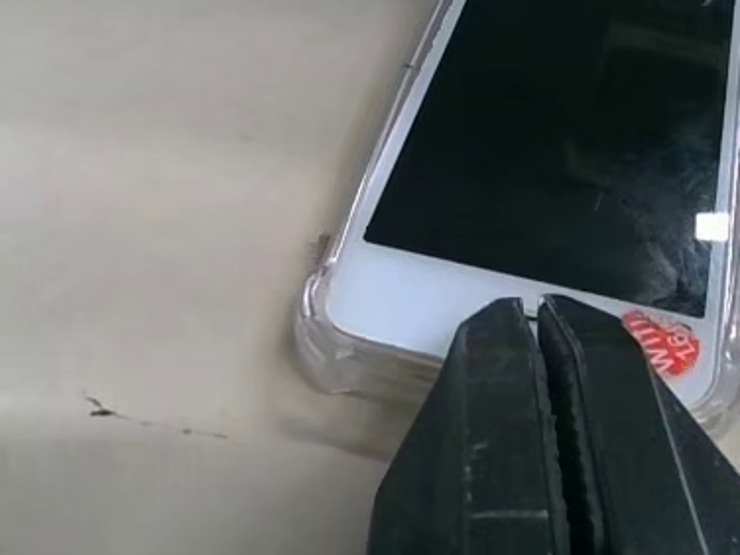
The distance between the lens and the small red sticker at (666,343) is 10.3 centimeters.
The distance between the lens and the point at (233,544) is 9.6 centimeters.
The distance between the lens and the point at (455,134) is 13.0 centimeters.
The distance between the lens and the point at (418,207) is 12.0 centimeters.
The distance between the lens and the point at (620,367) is 7.5 centimeters.
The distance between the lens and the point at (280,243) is 12.5 centimeters.
